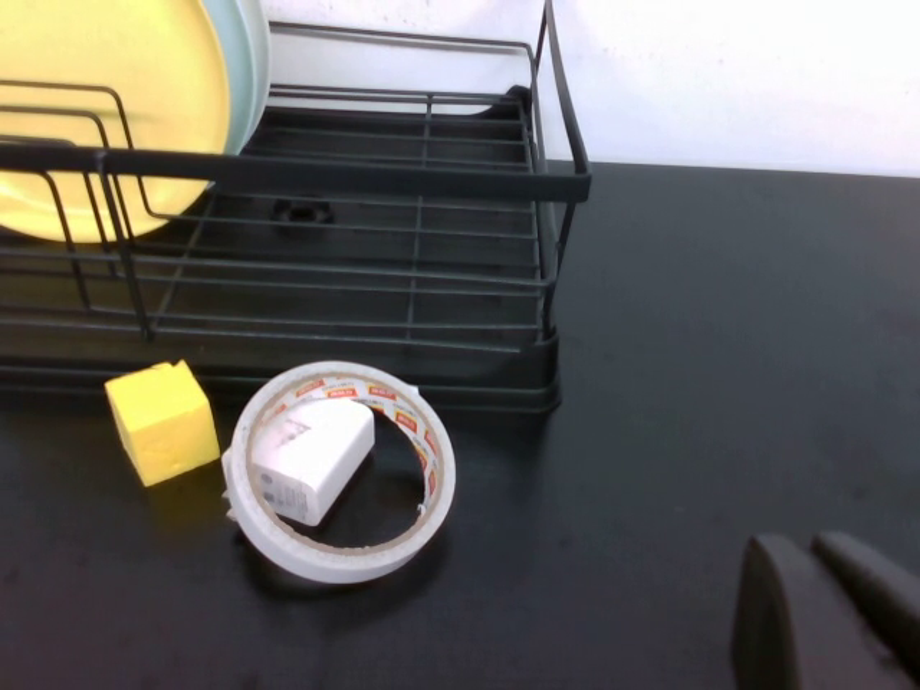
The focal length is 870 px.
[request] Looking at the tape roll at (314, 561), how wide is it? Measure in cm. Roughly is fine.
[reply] I'd say 9 centimeters.
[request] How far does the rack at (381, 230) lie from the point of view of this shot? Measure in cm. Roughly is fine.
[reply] The depth is 54 centimeters.
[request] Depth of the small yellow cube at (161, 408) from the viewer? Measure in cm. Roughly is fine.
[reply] I'd say 38 centimeters.
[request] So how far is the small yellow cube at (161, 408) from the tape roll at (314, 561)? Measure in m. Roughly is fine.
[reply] It comes to 0.10 meters.
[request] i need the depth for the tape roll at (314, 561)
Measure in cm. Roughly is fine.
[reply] Close to 34 centimeters.
